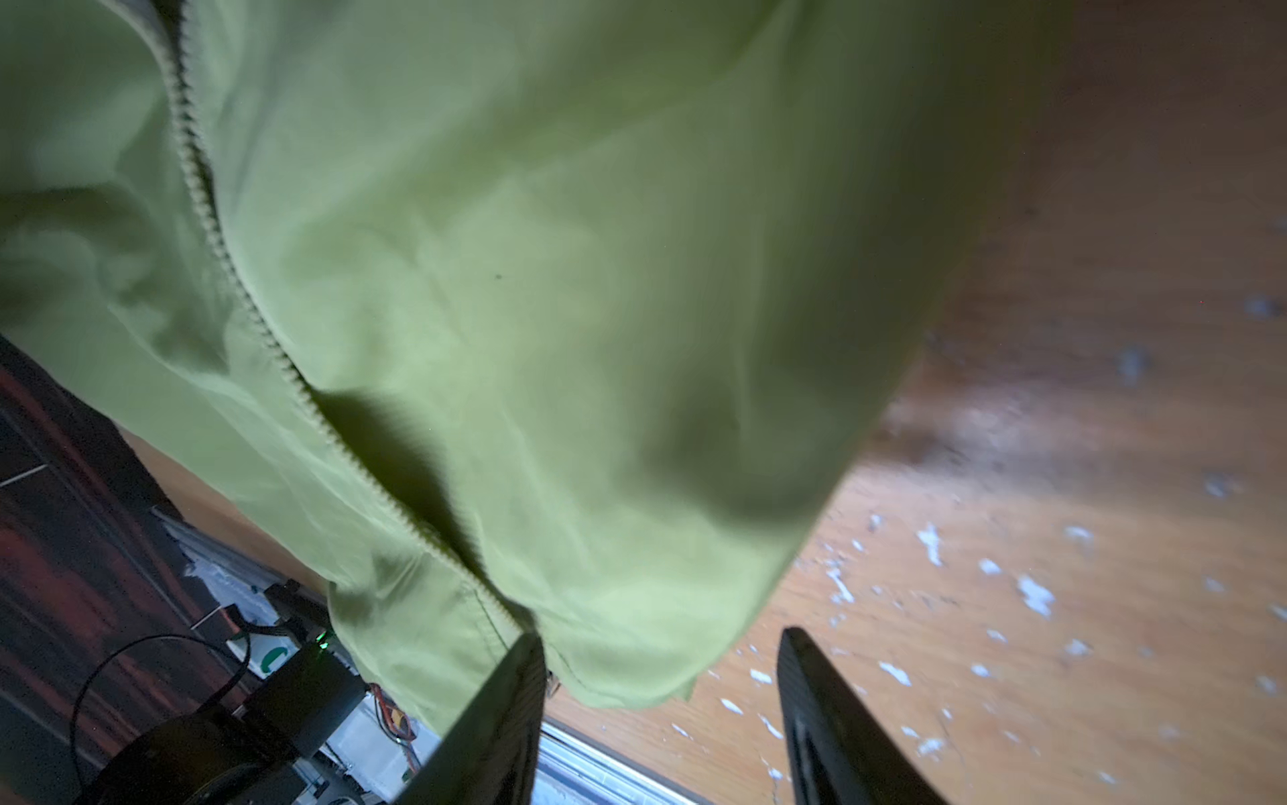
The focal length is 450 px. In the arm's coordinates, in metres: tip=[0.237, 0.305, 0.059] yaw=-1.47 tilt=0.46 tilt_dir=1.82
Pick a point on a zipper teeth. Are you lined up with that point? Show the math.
Zipper teeth: at (171, 65)
Spot straight below the gripper: (696, 557)
Offset right in the picture ≈ -0.123 m
Offset up in the picture ≈ 0.101 m
Picture right, in the arm's axes = (cos(yaw), sin(yaw)) = (cos(-1.47), sin(-1.47)) = (0.101, -0.995)
Picture up, in the arm's axes = (-sin(yaw), cos(yaw)) = (0.995, 0.101)
Move = offset right * picture right + offset up * picture up = -0.123 * (0.101, -0.995) + 0.101 * (0.995, 0.101) = (0.088, 0.133) m
New position = tip + move = (0.237, 0.305) + (0.088, 0.133) = (0.325, 0.438) m
Distance to move = sqrt(0.088^2 + 0.133^2) = 0.159 m
Lined up (within 0.02 m)? 0.159 >= 0.02, so no
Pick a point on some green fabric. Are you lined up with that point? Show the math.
Green fabric: at (596, 236)
Spot straight below the gripper: (696, 557)
Offset right in the picture ≈ -0.023 m
Offset up in the picture ≈ 0.073 m
Picture right, in the arm's axes = (cos(yaw), sin(yaw)) = (cos(-1.47), sin(-1.47)) = (0.101, -0.995)
Picture up, in the arm's axes = (-sin(yaw), cos(yaw)) = (0.995, 0.101)
Move = offset right * picture right + offset up * picture up = -0.023 * (0.101, -0.995) + 0.073 * (0.995, 0.101) = (0.070, 0.030) m
New position = tip + move = (0.237, 0.305) + (0.070, 0.030) = (0.307, 0.335) m
Distance to move = sqrt(0.070^2 + 0.030^2) = 0.076 m
Lined up (within 0.02 m)? 0.076 >= 0.02, so no
